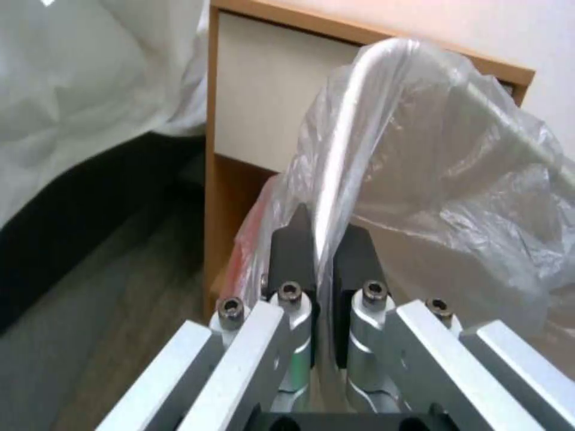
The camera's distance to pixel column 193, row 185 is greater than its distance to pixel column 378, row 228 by 0.634m.
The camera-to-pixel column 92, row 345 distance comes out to 0.490m.
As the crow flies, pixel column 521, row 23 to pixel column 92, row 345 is 0.908m.
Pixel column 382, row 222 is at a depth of 0.177m.
